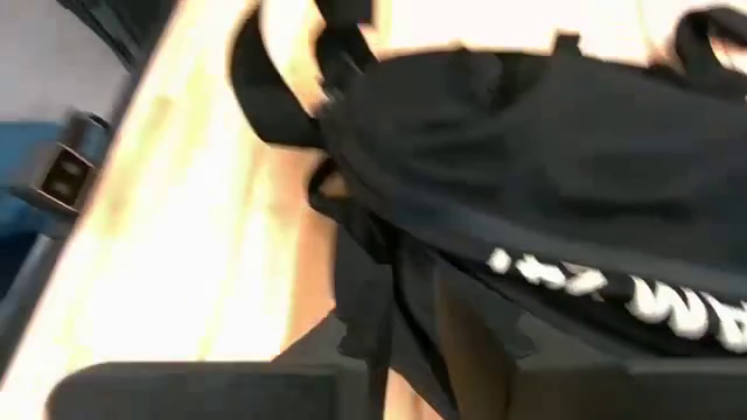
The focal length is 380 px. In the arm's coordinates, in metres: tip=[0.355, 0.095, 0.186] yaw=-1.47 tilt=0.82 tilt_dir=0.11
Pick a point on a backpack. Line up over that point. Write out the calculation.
Backpack: at (540, 210)
Going straight down, the gripper lands at: (390, 353)
Gap right in the image: about 0.091 m
Gap up in the image: about 0.073 m
Image right, in the arm's axes = (cos(yaw), sin(yaw)) = (cos(-1.47), sin(-1.47)) = (0.101, -0.995)
Image up, in the arm's axes = (-sin(yaw), cos(yaw)) = (0.995, 0.101)
Move = gap right * image right + gap up * image up = 0.091 * (0.101, -0.995) + 0.073 * (0.995, 0.101) = (0.082, -0.083) m
Goal = tip + move = (0.355, 0.095) + (0.082, -0.083) = (0.437, 0.012) m
Distance to move = sqrt(0.082^2 + (-0.083)^2) = 0.117 m
Lined up to begin with (within 0.02 m)? 0.117 >= 0.02, so no
